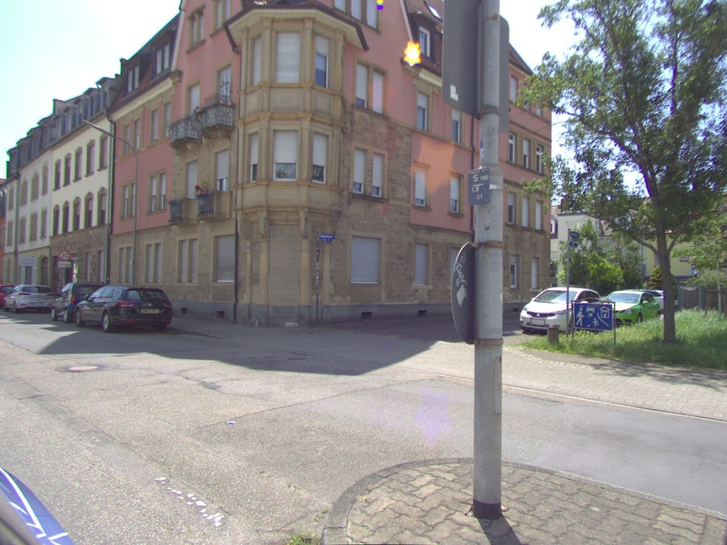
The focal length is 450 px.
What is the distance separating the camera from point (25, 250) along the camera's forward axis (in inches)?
1586

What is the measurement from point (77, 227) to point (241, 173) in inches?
817

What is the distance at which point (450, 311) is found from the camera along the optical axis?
21.0 m

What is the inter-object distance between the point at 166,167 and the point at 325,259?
1068 centimetres

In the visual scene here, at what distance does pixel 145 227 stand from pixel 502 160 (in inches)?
950

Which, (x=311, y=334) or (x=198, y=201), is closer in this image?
(x=311, y=334)

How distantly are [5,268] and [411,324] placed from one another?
45064mm

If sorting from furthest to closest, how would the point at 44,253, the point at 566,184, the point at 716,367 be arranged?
the point at 44,253 → the point at 566,184 → the point at 716,367

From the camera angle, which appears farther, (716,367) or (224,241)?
(224,241)

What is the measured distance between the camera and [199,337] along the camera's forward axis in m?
13.4

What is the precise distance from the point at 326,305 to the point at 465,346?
256 inches

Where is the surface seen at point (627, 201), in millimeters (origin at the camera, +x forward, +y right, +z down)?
(12233, 7283, -1910)

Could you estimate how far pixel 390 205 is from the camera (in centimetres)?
1868

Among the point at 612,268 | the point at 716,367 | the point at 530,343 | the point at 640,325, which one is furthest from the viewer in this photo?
the point at 612,268

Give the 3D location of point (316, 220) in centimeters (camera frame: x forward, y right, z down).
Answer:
(1630, -167, -179)

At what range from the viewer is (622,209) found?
1220 centimetres

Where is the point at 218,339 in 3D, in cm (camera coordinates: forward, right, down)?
(1271, -400, 182)

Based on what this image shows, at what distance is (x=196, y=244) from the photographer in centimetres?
1994

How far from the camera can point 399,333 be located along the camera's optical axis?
13.9m

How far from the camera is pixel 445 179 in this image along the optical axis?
69.3 ft

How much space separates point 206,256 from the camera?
18.9 meters

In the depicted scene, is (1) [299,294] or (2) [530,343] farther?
(1) [299,294]

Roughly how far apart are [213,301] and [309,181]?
6.57 metres
